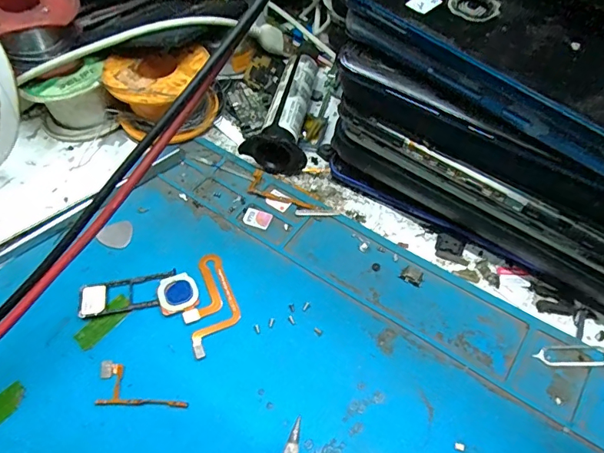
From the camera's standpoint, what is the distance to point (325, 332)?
17.5 centimetres

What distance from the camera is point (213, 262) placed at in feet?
0.639

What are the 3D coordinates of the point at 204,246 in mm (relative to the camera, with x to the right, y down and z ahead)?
(-44, 9, 199)

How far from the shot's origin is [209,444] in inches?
6.02

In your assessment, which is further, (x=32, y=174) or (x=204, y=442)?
(x=32, y=174)

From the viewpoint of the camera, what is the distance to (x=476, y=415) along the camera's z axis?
0.514 ft

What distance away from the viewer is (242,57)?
0.861ft

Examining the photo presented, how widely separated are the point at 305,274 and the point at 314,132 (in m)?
0.085

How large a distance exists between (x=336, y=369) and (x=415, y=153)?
0.288 feet

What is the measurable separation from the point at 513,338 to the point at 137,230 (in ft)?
0.546

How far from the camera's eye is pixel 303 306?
0.594 feet

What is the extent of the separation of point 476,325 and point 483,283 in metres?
0.020

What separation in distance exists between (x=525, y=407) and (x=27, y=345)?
0.188m

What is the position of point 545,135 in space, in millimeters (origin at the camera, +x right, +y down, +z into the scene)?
(75, -28, 137)

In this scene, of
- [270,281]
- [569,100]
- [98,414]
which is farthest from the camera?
[270,281]

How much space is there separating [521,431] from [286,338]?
0.289 ft

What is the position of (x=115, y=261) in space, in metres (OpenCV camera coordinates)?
(-0.081, 0.015, 0.195)

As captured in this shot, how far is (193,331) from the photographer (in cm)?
17.6

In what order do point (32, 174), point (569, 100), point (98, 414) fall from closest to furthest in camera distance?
1. point (569, 100)
2. point (98, 414)
3. point (32, 174)

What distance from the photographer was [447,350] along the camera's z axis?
170 millimetres

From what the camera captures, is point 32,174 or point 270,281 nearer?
point 270,281

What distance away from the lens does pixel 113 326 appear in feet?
0.585

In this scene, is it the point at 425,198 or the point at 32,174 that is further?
the point at 32,174
